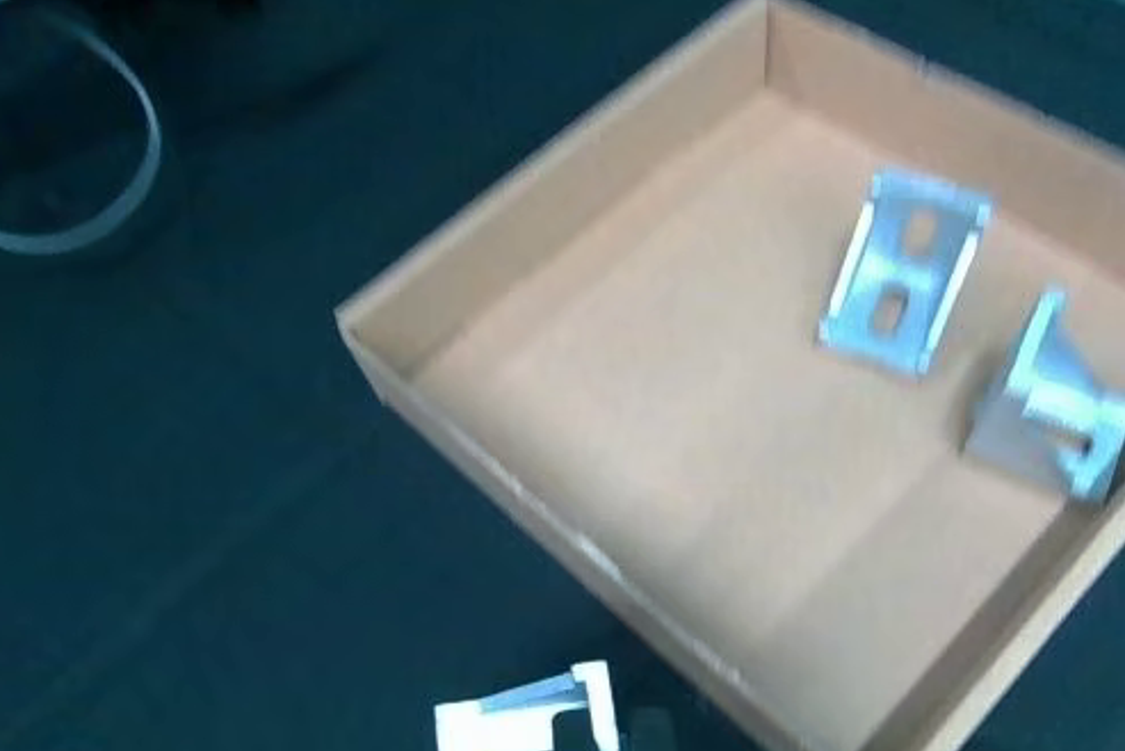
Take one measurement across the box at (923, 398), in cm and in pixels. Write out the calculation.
Actual size ≈ 20.6 cm
Edge pixels: (602, 105), (1105, 565)
Apparent size = sqrt((1105 - 602)^2 + (565 - 105)^2) = 682 px
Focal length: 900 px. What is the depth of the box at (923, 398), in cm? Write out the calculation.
Depth = focal length * actual size / apparent size = 900 * 20.6 / 682 = 27.2 cm
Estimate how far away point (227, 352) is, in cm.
32.6
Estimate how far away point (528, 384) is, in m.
0.30
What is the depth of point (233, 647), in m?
0.27
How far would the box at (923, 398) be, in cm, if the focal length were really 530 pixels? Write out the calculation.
Depth = focal length * actual size / apparent size = 530 * 20.6 / 682 = 16.0 cm
